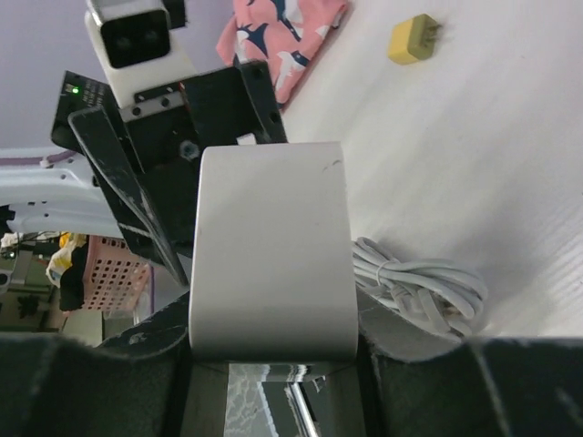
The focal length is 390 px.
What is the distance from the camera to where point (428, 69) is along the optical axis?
433 millimetres

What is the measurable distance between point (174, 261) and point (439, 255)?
0.848 feet

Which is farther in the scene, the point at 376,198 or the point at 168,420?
the point at 376,198

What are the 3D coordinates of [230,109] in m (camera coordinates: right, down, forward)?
(-0.043, -0.076, 0.273)

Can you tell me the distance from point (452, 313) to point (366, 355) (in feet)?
1.025

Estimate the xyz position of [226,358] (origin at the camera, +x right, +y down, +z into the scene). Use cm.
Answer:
(-1.3, 2.8, 7.9)

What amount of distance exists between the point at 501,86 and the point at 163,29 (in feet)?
0.967

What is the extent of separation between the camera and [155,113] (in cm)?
26.2

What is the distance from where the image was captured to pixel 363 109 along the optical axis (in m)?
0.502

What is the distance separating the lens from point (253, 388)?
56.5cm

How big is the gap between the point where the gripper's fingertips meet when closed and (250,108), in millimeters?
160

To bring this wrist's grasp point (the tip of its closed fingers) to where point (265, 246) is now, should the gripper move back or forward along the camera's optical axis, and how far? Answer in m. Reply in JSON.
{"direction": "back", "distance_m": 0.067}

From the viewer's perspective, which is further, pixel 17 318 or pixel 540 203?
pixel 17 318

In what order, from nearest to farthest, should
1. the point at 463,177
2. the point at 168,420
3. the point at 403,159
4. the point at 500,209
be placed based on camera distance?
the point at 168,420 → the point at 500,209 → the point at 463,177 → the point at 403,159

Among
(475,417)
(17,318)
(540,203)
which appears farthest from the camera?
(17,318)

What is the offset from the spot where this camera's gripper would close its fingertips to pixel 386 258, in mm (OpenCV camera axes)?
(105, 24, 265)

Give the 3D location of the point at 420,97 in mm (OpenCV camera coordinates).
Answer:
(141, -132, 434)

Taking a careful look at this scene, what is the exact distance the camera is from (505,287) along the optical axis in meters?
0.322

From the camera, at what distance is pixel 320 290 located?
3.09 inches

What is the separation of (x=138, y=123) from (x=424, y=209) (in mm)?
281

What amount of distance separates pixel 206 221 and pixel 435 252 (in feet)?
1.099

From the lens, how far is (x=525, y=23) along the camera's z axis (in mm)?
354

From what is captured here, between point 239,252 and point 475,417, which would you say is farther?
point 239,252

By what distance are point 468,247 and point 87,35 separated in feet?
2.249

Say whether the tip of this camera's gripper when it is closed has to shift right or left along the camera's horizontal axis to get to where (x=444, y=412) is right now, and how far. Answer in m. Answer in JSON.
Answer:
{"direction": "right", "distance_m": 0.023}

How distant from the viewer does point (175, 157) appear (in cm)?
27.4

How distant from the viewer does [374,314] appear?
9.1 cm
